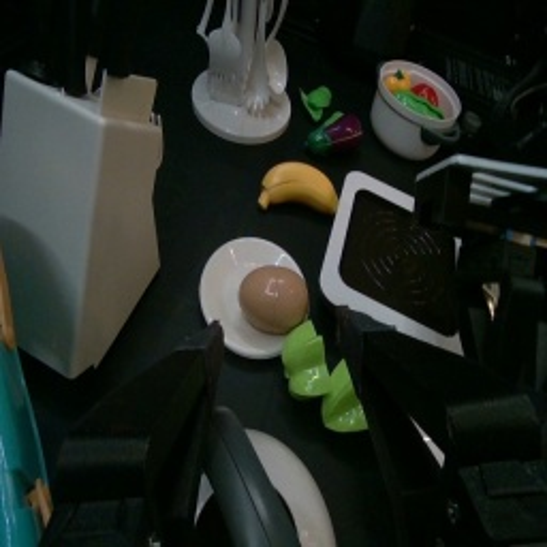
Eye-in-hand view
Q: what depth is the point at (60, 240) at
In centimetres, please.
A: Around 21.3 cm
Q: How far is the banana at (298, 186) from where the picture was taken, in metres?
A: Around 0.374 m
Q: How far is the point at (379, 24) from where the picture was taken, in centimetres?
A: Around 55.8 cm
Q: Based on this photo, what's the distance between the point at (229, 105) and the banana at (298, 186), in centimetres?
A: Around 14.5 cm
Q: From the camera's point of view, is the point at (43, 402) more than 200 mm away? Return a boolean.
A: True
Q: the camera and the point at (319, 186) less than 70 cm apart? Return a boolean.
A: True
